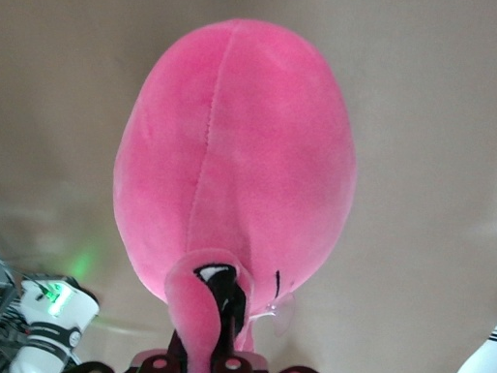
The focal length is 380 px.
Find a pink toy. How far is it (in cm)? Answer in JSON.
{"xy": [236, 162], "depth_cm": 17.1}
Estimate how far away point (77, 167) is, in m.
0.69
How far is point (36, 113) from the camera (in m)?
0.62
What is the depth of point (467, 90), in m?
0.46
